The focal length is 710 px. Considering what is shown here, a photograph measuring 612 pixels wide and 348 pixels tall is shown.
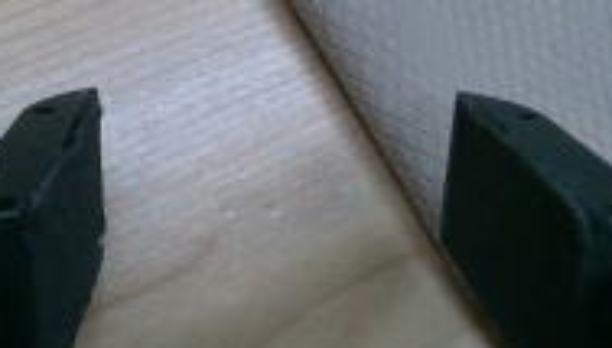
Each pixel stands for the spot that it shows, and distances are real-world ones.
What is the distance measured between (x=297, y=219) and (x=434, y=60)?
42 millimetres

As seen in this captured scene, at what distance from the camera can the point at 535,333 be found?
8.0 cm

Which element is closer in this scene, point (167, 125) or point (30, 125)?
point (30, 125)

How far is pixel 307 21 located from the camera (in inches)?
5.04

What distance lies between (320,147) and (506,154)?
0.04 metres

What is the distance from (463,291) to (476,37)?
0.05 meters

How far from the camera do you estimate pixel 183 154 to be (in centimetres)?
11.5

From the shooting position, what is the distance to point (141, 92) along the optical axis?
0.12 m

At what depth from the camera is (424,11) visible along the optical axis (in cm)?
13.6

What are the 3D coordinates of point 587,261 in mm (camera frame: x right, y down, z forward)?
(26, 8, 71)

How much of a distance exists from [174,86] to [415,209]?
45 millimetres

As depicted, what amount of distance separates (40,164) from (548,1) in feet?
0.36

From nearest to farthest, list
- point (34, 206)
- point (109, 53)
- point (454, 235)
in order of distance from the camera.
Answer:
point (34, 206)
point (454, 235)
point (109, 53)

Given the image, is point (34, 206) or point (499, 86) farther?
point (499, 86)

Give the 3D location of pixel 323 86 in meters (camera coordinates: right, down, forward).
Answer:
(0.003, -0.016, 0.126)

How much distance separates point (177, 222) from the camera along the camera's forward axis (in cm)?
11.0

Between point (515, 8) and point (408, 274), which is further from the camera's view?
point (515, 8)

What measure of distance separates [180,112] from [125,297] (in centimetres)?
3.2

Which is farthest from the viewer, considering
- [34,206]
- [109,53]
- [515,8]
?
[515,8]

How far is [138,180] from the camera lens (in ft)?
0.36

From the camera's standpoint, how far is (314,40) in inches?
5.07

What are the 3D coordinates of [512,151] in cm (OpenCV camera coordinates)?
(2.2, -0.3, 8.2)

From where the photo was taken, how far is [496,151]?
85 mm
